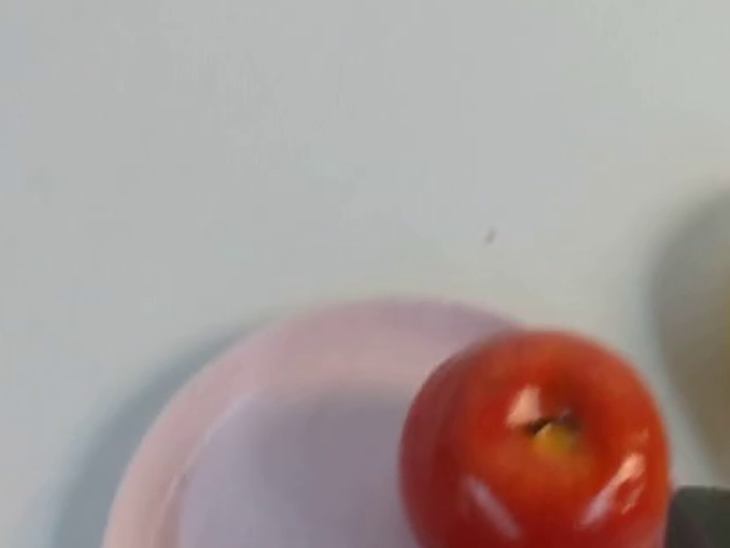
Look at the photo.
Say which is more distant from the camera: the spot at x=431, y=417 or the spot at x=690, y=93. The spot at x=690, y=93
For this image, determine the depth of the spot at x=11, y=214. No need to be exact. 42 cm
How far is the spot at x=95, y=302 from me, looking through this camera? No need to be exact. 40 cm
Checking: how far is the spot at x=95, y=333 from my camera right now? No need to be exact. 39 cm
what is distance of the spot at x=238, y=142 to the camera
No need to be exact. 43 cm
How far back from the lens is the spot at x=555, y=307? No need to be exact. 39 cm
